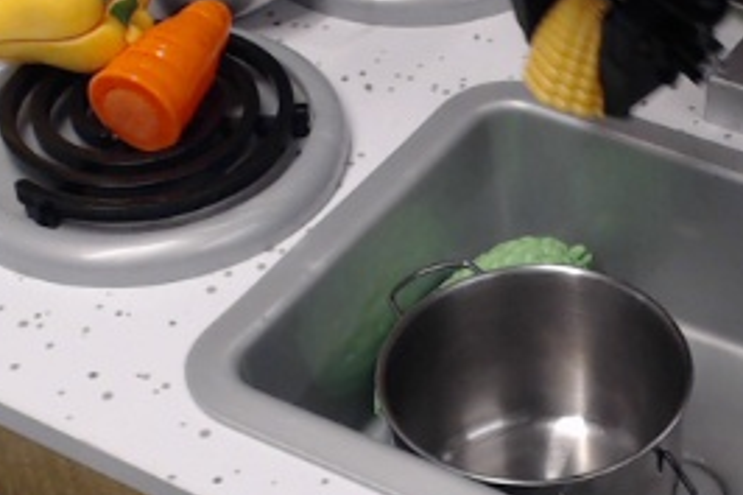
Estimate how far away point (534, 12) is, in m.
0.541
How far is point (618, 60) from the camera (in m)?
0.503
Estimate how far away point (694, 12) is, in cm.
47.3
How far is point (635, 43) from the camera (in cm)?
48.8
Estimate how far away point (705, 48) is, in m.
0.483
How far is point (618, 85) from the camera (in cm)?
51.5
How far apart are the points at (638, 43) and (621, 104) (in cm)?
3.8
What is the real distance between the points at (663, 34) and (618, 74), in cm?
2.4
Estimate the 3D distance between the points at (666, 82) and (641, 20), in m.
0.050
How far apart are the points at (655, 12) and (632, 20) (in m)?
0.007
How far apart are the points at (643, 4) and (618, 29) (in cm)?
1.0
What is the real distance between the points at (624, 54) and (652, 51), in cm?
0.9
